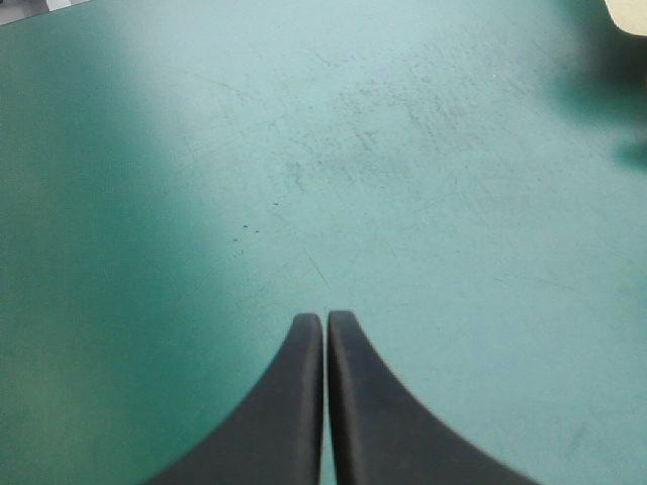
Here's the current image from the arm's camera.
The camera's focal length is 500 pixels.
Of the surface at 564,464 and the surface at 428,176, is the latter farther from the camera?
Yes.
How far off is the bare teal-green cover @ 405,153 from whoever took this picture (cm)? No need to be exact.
~41 centimetres.
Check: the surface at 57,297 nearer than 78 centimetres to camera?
Yes.
